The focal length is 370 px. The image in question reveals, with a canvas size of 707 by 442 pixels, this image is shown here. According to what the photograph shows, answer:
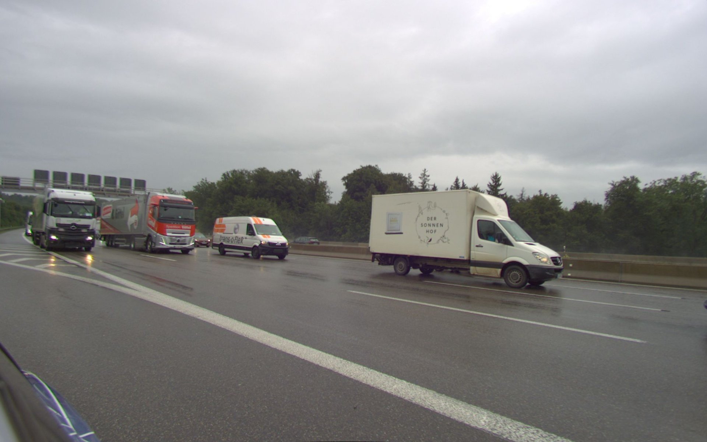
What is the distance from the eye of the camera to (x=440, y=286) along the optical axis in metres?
13.3

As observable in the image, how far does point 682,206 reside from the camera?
6903 centimetres

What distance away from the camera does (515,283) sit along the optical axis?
36.5 feet

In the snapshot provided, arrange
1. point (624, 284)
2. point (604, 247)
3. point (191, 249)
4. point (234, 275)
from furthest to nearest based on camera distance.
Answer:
point (604, 247)
point (191, 249)
point (624, 284)
point (234, 275)

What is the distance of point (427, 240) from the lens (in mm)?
13244

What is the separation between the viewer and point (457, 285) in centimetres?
1129

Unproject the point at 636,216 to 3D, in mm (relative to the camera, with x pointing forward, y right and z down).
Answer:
(78158, 61406, -641)

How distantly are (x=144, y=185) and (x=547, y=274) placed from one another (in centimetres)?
5865

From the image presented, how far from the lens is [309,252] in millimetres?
29059

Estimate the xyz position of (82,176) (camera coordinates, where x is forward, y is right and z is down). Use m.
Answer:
(51.03, -36.87, -5.83)

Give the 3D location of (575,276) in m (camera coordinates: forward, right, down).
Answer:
(15.75, 9.77, 2.38)

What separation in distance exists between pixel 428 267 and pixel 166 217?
19.4 meters

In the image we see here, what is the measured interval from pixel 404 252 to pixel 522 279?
4.20m

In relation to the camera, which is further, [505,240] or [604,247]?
[604,247]

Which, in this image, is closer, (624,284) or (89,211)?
(624,284)

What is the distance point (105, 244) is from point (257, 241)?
19850mm

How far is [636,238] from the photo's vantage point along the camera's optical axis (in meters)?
75.9

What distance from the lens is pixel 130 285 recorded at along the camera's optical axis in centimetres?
965

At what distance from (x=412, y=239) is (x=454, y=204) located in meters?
2.06

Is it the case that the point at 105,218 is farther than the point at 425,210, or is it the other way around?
the point at 105,218

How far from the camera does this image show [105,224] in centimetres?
3300

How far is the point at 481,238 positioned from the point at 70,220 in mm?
24630

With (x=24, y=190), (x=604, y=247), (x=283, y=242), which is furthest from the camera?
(x=604, y=247)
